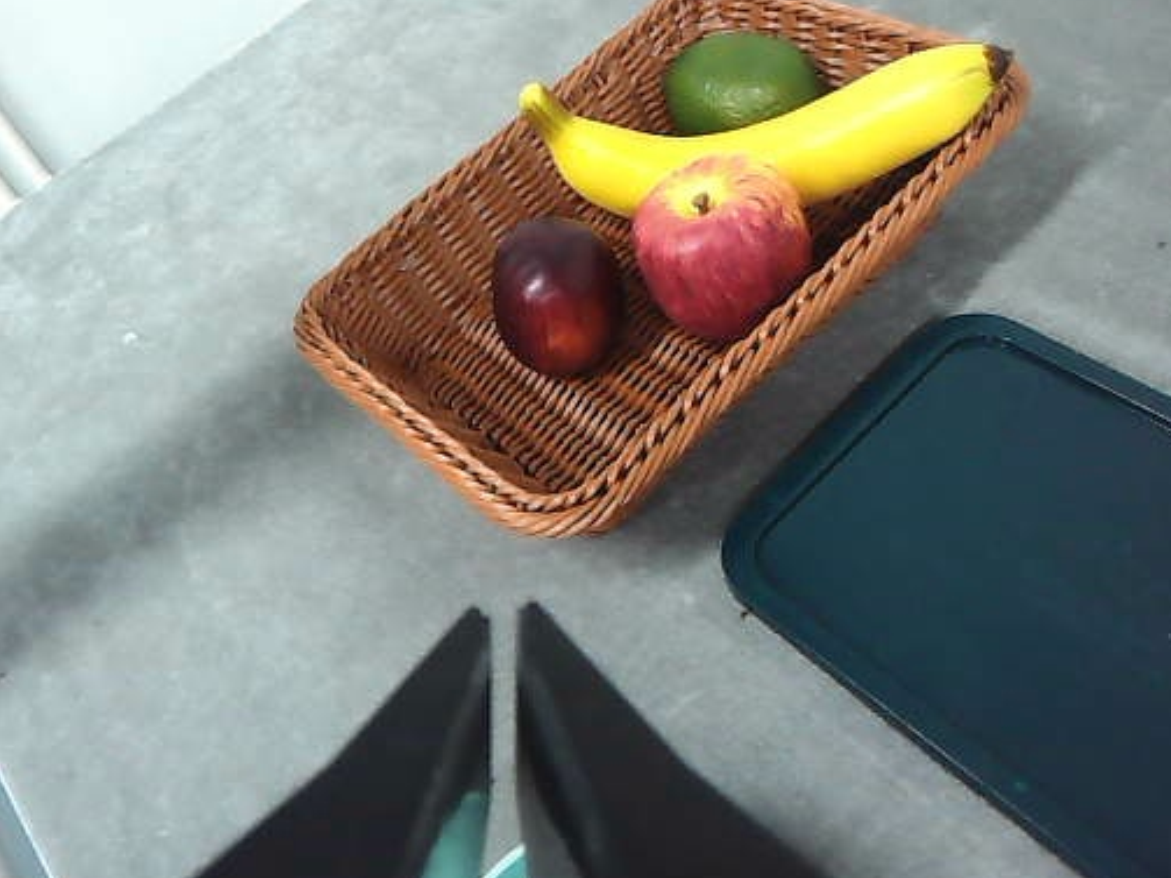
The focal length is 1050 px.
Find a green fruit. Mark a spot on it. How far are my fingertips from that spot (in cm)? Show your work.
Where the fingertips would meet: pixel (506, 640), depth ~ 12.3 cm
Green fruit: pixel (741, 78), depth ~ 47.8 cm
Ahead = object depth - fingertip depth = 47.8 - 12.3 = 35.5 cm
Right of the fingertips ~ 10.9 cm
Down from the fingertips ~ -17.1 cm
Total distance = sqrt(ahead**2 + right**2 + down**2) = sqrt(35.5**2 + 10.9**2 + (-17.1)**2) = 40.9 cm
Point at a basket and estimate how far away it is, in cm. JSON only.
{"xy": [555, 455], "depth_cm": 44.5}
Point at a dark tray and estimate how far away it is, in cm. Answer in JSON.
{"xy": [988, 543], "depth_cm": 37.4}
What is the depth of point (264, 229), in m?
0.613
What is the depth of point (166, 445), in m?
0.527
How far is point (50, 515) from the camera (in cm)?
52.1
